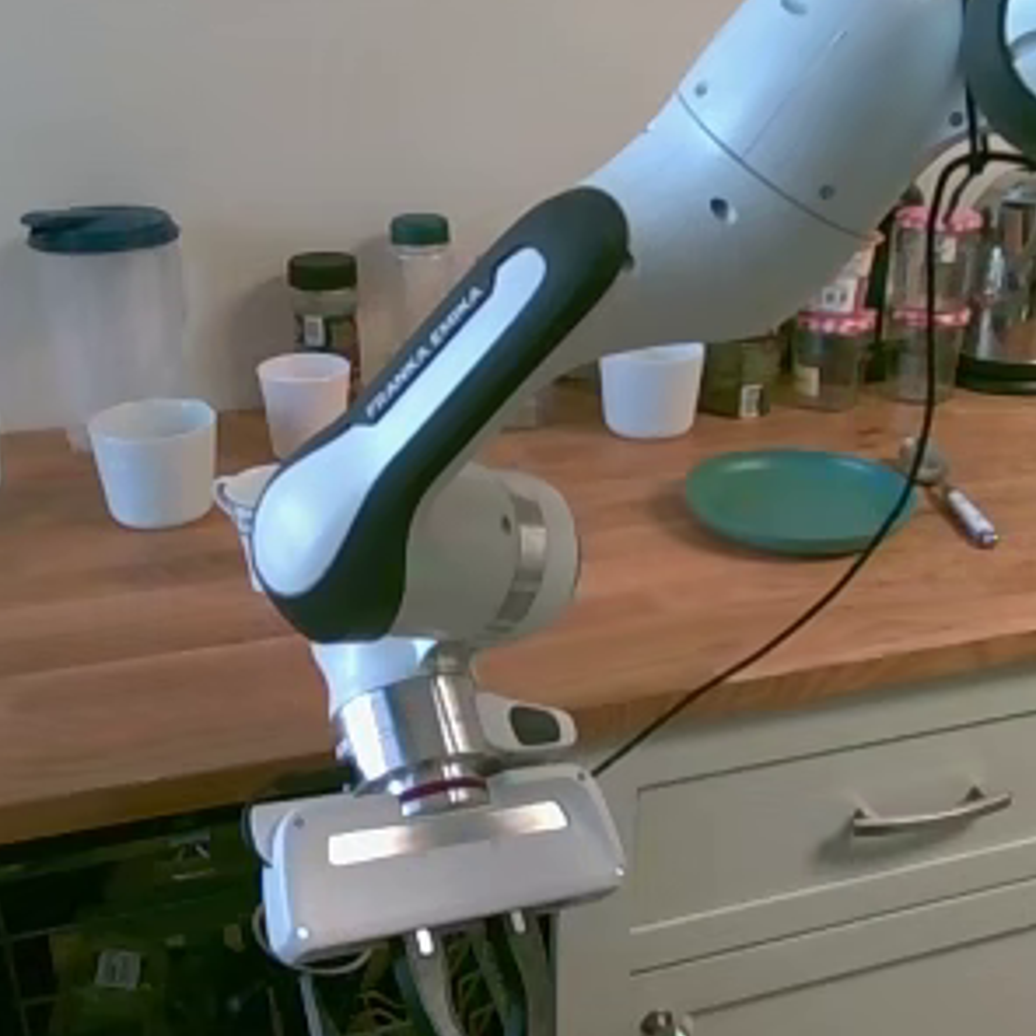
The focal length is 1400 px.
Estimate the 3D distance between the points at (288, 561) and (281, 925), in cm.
18.2
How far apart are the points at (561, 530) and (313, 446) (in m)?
0.14
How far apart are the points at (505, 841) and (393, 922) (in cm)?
7.9
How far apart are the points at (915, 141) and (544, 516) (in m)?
0.26
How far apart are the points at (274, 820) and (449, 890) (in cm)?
9.7
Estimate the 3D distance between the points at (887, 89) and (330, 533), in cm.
31.0
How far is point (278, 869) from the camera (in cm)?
69.7
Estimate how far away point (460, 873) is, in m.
0.73
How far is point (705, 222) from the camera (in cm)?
60.1
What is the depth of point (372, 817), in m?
0.73
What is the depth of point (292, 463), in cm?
67.9
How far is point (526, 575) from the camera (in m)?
0.72
